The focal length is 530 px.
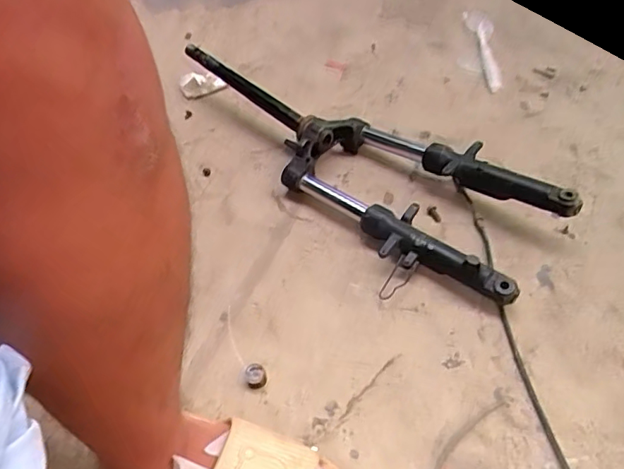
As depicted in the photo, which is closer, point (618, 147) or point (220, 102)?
point (618, 147)

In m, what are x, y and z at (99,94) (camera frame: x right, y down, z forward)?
(-0.079, -0.052, 0.196)

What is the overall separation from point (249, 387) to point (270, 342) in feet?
0.202

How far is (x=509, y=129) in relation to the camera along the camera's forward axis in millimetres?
934

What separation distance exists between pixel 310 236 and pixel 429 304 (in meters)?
0.191

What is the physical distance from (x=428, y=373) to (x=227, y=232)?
13.88 inches

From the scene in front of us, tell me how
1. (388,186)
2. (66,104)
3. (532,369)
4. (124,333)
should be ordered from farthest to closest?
(388,186), (532,369), (124,333), (66,104)

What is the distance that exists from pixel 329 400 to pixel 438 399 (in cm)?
12.0

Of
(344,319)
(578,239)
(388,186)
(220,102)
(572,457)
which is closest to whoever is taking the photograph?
(572,457)

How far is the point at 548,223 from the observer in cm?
73.6

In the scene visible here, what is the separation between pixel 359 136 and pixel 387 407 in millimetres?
407

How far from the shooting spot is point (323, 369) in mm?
614

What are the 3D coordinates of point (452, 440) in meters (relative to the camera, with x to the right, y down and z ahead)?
(0.147, 0.214, 0.548)

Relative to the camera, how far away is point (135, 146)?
0.218m

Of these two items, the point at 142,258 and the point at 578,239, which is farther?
the point at 578,239

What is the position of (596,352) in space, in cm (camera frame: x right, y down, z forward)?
(32.2, 13.3, 59.5)

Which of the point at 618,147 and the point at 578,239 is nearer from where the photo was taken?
the point at 578,239

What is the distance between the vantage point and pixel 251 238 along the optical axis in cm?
76.0

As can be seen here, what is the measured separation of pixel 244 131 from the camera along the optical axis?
3.022ft

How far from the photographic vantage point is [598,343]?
601 millimetres

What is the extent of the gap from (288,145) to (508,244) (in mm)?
353

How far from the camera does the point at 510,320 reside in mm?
627

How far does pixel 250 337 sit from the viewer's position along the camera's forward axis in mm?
652
